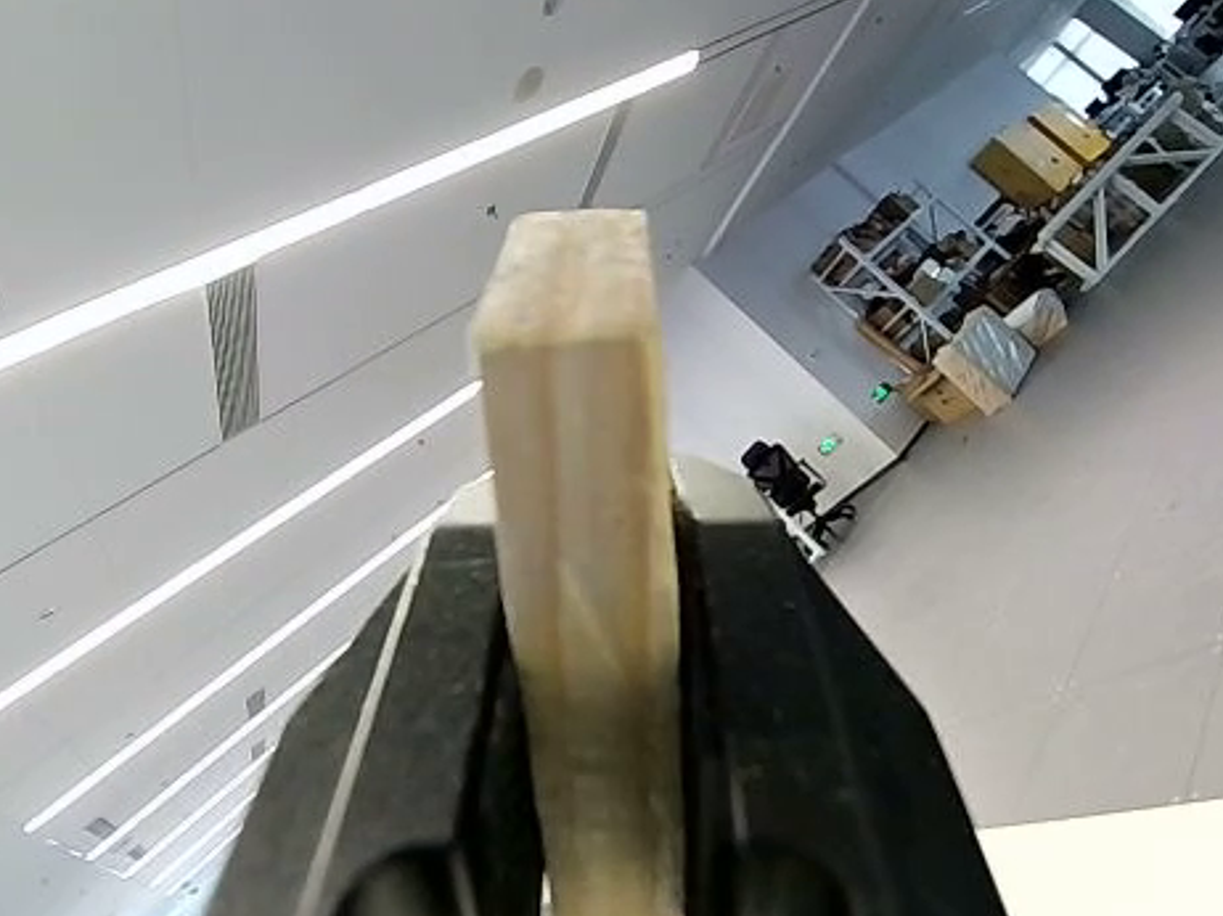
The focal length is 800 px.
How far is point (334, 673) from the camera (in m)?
0.066
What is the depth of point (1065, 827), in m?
0.590
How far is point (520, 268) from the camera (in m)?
0.068
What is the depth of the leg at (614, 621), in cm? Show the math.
True span ≈ 1.4 cm
Edges: (509, 631), (678, 615)
Span in the image = √((678 - 509)² + (631 - 615)²) = 170 px
Depth = focal length · true span / span in the image = 800 · 1.4 / 170 = 6.6 cm
